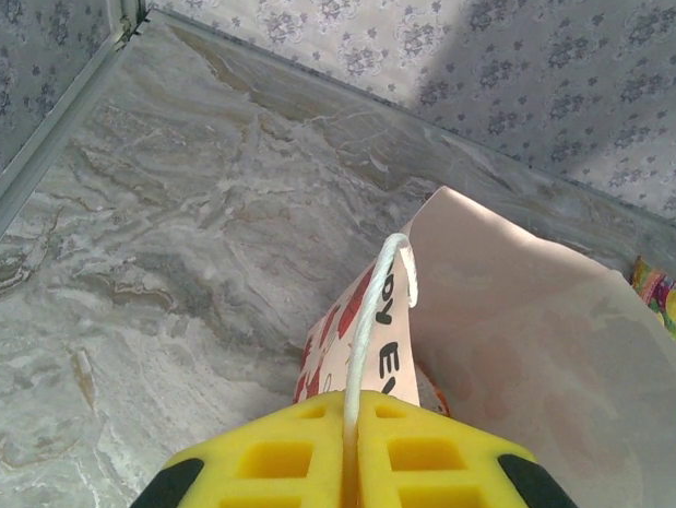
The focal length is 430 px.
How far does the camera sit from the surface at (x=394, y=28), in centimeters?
54.4
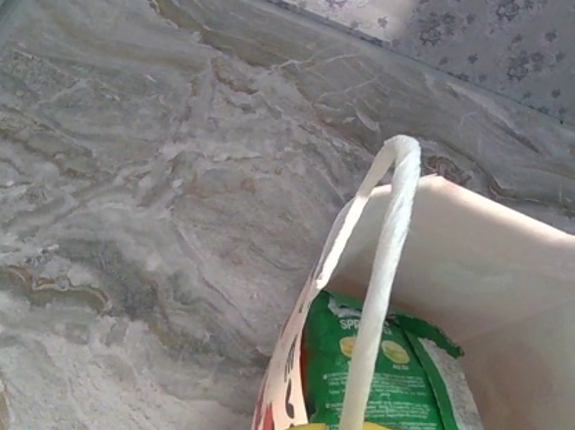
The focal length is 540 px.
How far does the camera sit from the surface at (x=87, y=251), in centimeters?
42.0
